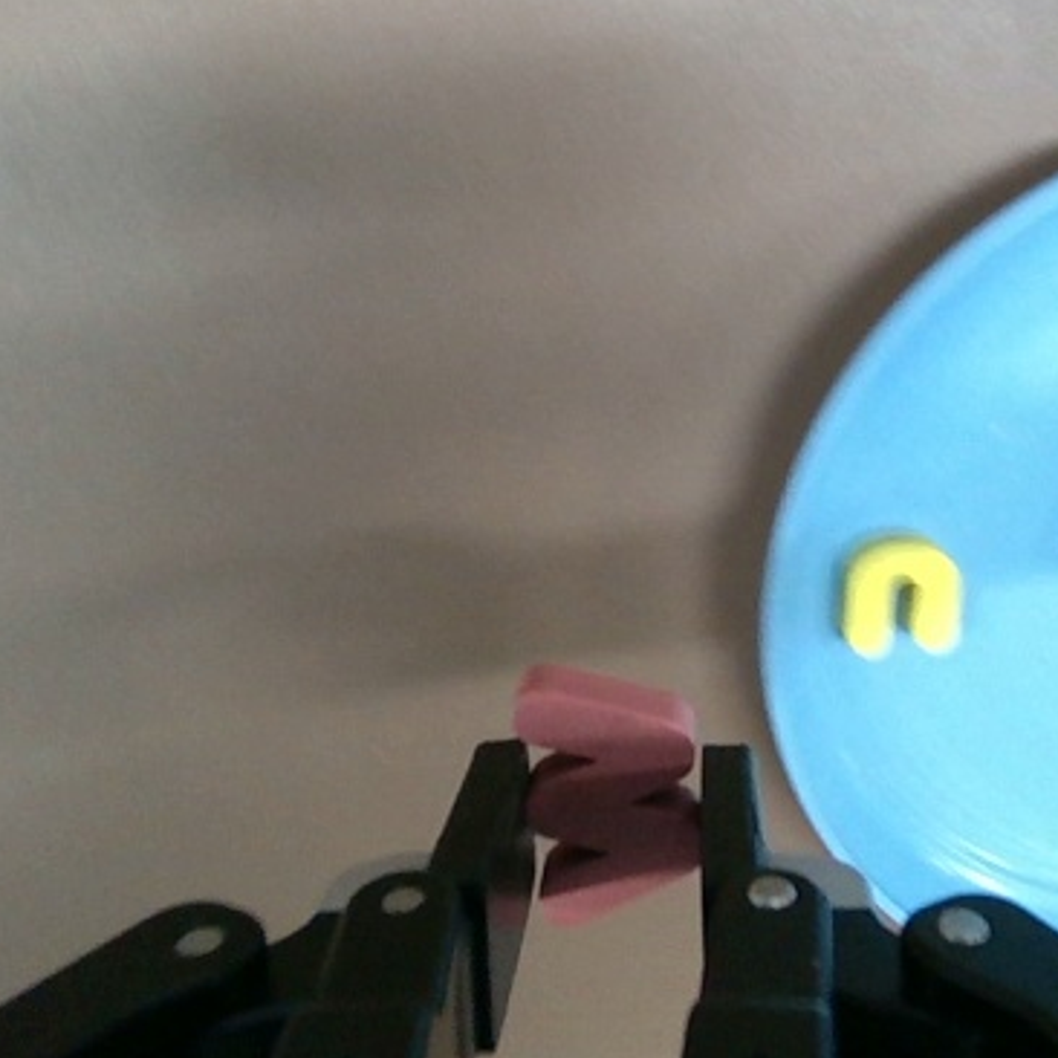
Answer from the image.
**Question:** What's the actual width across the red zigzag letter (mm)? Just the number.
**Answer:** 20

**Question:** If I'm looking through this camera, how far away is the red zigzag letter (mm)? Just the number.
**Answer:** 144

